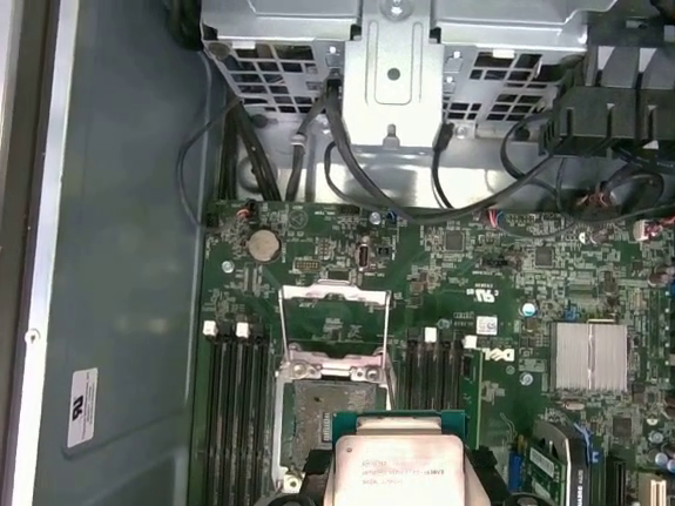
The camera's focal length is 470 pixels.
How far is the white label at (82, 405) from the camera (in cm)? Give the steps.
Real size ~ 3.0 cm
Edges: (79, 444), (85, 370)
Apparent size = sqrt((85 - 79)**2 + (444 - 370)**2) = 74 px
Distance from the camera = focal length * real size / apparent size = 470 * 3.0 / 74 = 19.1 cm
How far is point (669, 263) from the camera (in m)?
0.298
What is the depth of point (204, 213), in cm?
30.2
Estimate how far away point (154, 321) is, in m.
0.248
